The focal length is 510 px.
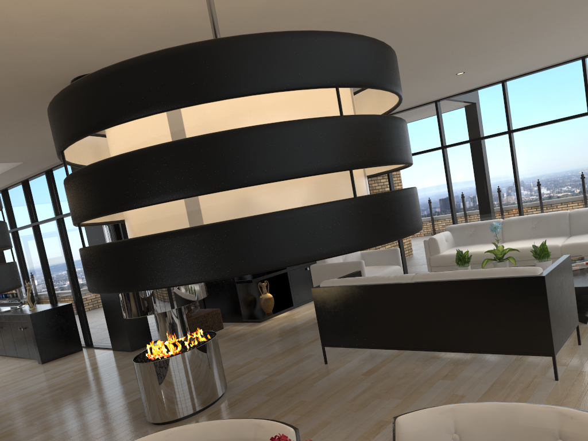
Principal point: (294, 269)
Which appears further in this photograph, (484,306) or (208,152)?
(484,306)

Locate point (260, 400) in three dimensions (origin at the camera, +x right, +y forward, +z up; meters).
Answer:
(-0.28, 4.20, -1.09)

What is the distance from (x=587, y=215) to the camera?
642 centimetres

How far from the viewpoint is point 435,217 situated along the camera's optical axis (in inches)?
318

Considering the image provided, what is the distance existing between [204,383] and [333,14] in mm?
2956

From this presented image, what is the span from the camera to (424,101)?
7.60m

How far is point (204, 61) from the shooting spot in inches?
21.7

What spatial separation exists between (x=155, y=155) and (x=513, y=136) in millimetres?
7510

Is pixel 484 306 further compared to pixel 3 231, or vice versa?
pixel 484 306

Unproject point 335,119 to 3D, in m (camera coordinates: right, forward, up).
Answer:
(0.05, 0.59, 0.18)

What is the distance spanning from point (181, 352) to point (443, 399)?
203 centimetres

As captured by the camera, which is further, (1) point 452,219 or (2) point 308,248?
(1) point 452,219

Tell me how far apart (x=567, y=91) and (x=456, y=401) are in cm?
510

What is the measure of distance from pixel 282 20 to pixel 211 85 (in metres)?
3.18

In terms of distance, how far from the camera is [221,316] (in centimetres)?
781

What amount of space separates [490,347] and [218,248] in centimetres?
361

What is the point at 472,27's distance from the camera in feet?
14.2

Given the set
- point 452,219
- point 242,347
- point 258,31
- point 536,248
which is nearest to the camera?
point 258,31

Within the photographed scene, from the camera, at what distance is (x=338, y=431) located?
3360 millimetres

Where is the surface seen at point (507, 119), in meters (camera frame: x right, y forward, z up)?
(2.98, 7.07, 2.09)

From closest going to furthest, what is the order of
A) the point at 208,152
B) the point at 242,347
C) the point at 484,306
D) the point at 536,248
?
the point at 208,152, the point at 484,306, the point at 536,248, the point at 242,347

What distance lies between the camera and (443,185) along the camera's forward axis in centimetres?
790

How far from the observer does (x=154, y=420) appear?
158 inches
